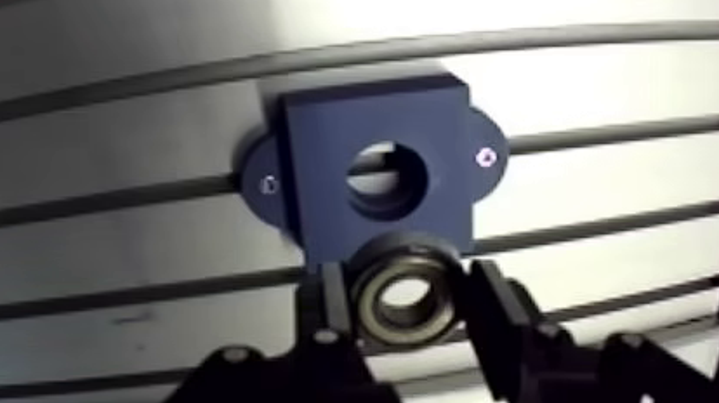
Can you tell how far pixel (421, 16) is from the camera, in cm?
27.4
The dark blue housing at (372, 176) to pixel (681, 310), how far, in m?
0.213
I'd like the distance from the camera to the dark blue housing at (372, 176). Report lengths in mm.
296
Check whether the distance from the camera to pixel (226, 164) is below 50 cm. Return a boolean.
True
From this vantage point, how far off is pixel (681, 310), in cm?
36.3
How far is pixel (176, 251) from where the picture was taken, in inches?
11.7
